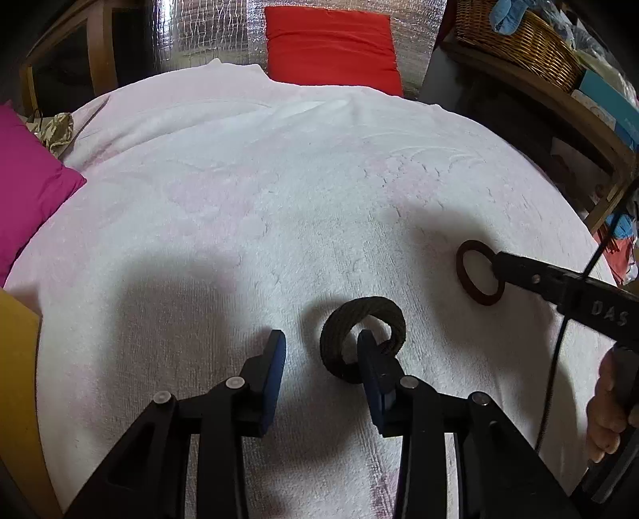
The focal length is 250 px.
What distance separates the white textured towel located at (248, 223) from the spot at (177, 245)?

About 5.3 centimetres

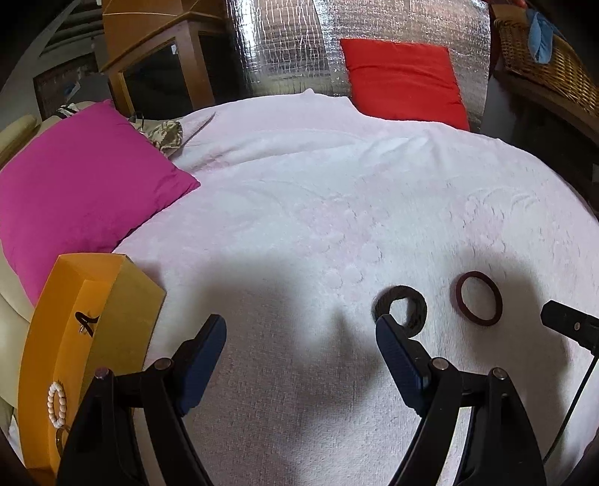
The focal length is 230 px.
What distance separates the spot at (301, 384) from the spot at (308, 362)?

About 1.6 centimetres

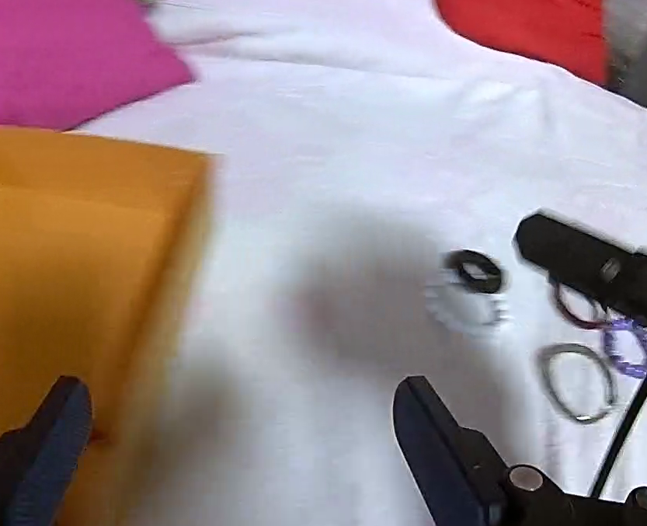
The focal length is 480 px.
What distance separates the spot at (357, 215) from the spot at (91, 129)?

About 24.4 centimetres

